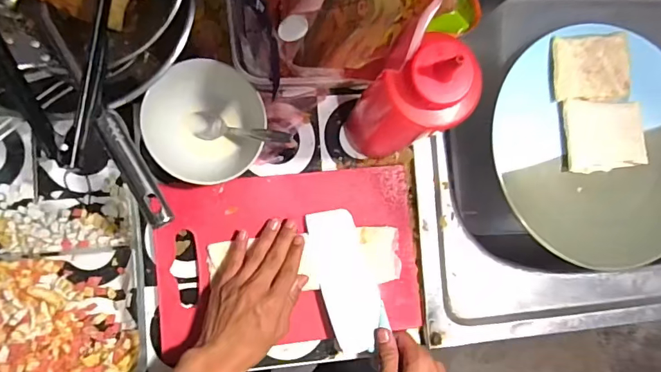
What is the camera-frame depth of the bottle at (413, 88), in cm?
40.1
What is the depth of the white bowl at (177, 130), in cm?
46.1
